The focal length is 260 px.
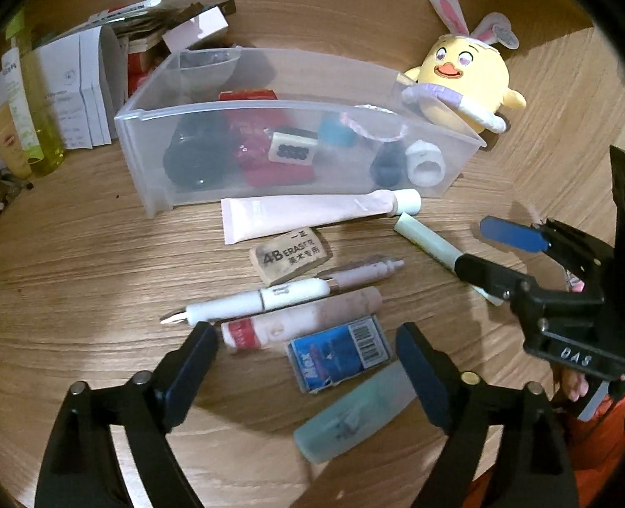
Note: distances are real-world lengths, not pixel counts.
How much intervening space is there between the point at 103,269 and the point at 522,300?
24.5 cm

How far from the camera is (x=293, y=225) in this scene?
15.6cm

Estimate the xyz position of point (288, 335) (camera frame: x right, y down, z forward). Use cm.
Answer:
(-1.1, 3.8, 11.5)

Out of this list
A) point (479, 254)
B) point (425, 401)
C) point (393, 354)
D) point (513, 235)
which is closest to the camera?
point (425, 401)

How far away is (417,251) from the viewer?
176mm

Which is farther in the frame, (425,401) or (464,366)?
(464,366)

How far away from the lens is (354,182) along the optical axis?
180mm

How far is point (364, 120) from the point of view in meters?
0.131

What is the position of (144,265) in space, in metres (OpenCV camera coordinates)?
(-0.100, 0.007, 0.128)

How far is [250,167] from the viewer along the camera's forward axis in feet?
0.476

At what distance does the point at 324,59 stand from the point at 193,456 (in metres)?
0.338

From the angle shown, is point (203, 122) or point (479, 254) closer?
point (203, 122)

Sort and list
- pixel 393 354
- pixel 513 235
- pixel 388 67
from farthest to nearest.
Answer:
pixel 388 67, pixel 513 235, pixel 393 354

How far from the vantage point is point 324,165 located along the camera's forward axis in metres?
0.159

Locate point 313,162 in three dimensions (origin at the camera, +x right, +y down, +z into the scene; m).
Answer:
(0.001, -0.058, 0.154)

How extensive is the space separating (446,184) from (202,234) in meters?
0.207

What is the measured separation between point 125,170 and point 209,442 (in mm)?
211

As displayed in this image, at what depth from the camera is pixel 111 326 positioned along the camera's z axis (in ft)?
0.339

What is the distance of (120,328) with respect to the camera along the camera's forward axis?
0.344 feet

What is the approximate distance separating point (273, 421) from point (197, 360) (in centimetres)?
4.8

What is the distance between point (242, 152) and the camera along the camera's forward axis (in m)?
0.132

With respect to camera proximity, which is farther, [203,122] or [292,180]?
[292,180]

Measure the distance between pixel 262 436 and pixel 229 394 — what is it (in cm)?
2.6
